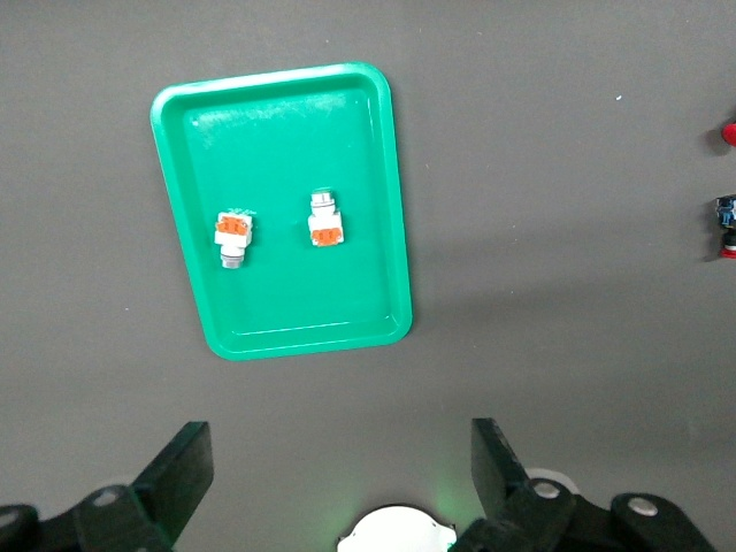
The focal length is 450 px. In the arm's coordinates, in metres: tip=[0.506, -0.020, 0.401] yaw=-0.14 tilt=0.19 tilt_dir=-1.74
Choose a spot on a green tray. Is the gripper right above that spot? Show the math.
Green tray: pixel (248, 144)
Where the gripper would land: (365, 239)
Offset right in the image ≈ -0.134 m
Offset up in the image ≈ 0.117 m
Image right, in the arm's axes = (cos(yaw), sin(yaw)) = (cos(-0.14), sin(-0.14)) = (0.990, -0.140)
Image up, in the arm's axes = (-sin(yaw), cos(yaw)) = (0.140, 0.990)
Move = offset right * image right + offset up * image up = -0.134 * (0.990, -0.140) + 0.117 * (0.140, 0.990) = (-0.116, 0.135) m
New position = tip + move = (0.506, -0.020) + (-0.116, 0.135) = (0.390, 0.115) m
Distance to move = sqrt((-0.116)^2 + 0.135^2) = 0.178 m
Lined up (within 0.02 m)? 0.178 >= 0.02, so no
